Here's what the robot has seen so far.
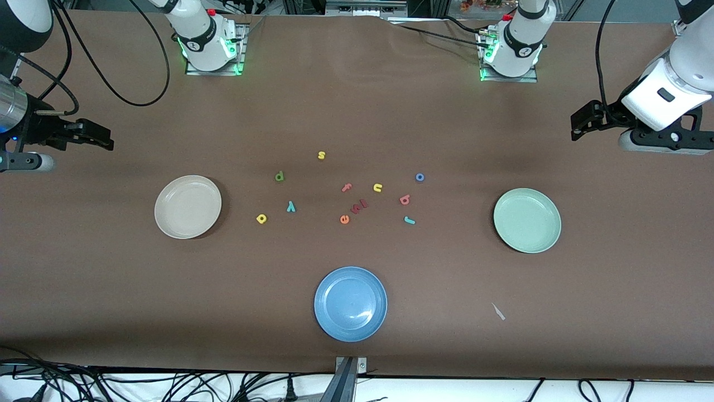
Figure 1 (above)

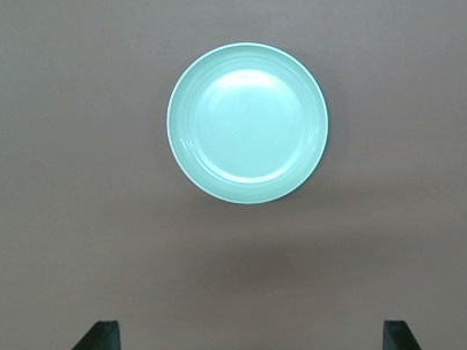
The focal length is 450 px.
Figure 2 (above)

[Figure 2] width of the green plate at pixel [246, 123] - 19.8 centimetres
